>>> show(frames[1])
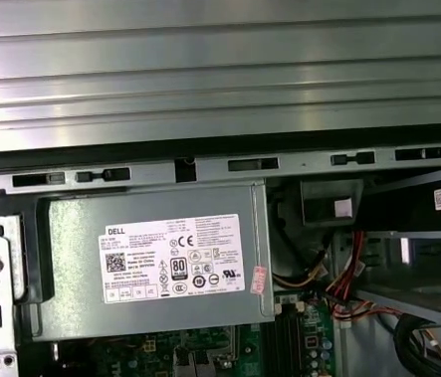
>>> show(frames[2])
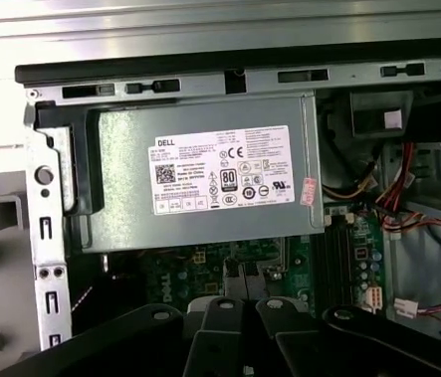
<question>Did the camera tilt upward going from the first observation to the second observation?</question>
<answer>no</answer>
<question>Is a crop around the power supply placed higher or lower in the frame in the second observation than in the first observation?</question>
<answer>higher</answer>
